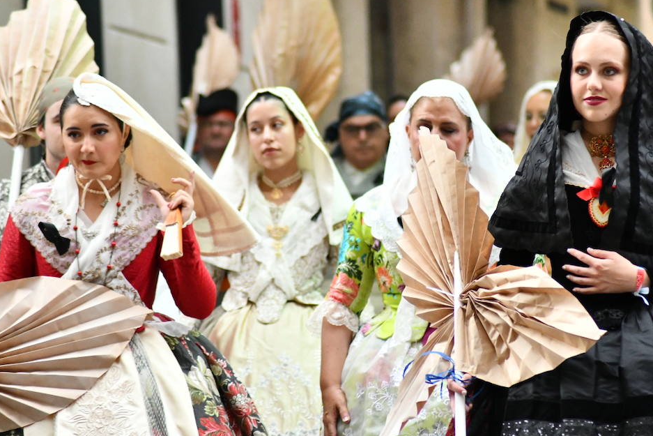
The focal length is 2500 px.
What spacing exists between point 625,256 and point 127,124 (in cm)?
208

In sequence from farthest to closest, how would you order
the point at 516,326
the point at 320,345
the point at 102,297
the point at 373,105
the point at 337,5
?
the point at 337,5 > the point at 373,105 > the point at 320,345 > the point at 102,297 > the point at 516,326

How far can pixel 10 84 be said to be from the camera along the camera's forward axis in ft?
35.1

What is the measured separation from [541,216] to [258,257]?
514cm

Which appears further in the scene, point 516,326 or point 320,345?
point 320,345

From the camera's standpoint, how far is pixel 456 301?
689cm

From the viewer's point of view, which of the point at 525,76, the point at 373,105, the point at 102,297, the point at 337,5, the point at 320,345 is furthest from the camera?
the point at 525,76

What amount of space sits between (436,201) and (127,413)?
130 cm

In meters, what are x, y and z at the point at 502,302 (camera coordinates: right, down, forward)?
(0.47, 0.23, 6.75)

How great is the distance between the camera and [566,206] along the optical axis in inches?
269

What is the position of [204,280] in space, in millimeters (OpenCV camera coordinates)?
(-404, 205, 8294)

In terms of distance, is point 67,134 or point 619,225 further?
point 67,134

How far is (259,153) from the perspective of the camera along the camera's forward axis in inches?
479

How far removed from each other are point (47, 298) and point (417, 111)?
6.32 ft

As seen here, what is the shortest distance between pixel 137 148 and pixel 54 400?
1.19m

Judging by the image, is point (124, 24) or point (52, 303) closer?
point (52, 303)

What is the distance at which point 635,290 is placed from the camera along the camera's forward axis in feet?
21.9

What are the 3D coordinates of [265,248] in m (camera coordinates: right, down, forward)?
(-0.29, 0.15, 12.01)

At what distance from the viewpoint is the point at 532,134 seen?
47.7 feet

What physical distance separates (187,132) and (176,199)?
9760 millimetres

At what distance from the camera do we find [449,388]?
678 centimetres

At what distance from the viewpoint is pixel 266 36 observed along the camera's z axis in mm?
16029

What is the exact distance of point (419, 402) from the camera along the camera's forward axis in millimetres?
6956
